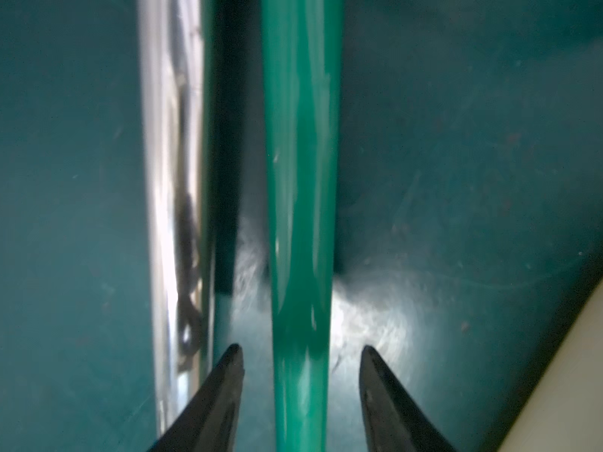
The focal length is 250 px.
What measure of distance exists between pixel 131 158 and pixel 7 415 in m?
0.154

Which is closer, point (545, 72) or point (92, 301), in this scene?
point (545, 72)

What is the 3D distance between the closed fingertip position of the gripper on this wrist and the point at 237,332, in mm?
34

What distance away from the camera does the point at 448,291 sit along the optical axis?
0.348ft

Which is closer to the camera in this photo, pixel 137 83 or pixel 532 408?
pixel 137 83

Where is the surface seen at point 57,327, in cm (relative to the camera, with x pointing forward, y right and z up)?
(11.8, -11.3, -4.4)

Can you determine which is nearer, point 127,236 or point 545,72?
point 545,72

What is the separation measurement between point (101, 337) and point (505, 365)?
185 millimetres

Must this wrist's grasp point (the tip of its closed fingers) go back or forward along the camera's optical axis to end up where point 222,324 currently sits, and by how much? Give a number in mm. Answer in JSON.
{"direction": "forward", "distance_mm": 18}

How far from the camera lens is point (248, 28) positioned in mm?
82

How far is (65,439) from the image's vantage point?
0.139m

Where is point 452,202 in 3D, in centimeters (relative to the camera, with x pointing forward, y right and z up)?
(9.6, 5.7, 0.9)

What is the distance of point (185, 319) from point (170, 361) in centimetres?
1.8

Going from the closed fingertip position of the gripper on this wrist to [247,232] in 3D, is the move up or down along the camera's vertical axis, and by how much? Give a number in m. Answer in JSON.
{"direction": "up", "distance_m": 0.046}

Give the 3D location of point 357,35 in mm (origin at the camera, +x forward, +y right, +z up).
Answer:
(82, 18, 59)

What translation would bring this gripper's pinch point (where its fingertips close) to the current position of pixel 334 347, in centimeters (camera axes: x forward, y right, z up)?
(1.9, 1.5, -0.3)

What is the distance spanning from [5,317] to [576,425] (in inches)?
9.46

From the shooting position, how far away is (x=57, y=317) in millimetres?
117

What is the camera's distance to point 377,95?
0.086 metres

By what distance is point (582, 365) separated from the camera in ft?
0.316

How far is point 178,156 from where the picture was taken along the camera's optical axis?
0.237 ft

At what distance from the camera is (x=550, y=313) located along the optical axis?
4.22 inches

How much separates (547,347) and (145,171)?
0.181m

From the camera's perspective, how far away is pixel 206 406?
6.8 cm

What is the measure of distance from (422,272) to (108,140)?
13.1cm
